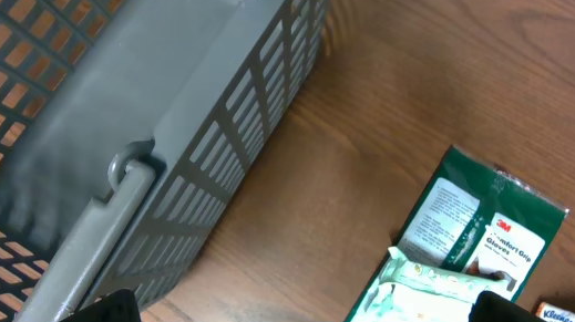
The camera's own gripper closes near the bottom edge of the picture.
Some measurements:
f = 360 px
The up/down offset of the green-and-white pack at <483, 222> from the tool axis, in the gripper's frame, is 13.3cm down.
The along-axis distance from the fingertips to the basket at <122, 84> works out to 34.9cm.
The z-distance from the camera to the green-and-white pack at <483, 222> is 38.1cm.
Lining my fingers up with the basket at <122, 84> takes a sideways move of 20.6cm to the left.
